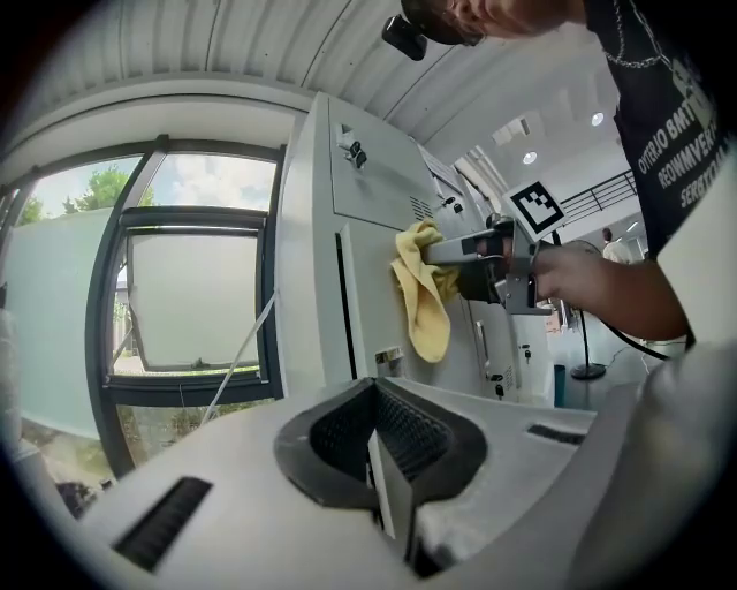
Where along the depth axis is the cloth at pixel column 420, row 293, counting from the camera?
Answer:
0.215m or so.
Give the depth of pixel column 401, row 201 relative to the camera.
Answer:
Depth: 0.315m.
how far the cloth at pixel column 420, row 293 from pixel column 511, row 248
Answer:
My estimate is 0.124m.
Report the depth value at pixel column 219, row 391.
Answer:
Estimated at 0.386m.
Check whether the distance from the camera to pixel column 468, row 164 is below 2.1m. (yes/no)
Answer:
no
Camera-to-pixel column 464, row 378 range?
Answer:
Maybe 0.269m.
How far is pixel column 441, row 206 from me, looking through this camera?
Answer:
Pixel column 441, row 206 sits about 0.419m away.
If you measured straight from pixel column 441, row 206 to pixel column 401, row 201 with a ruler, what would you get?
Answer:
It's about 0.174m.
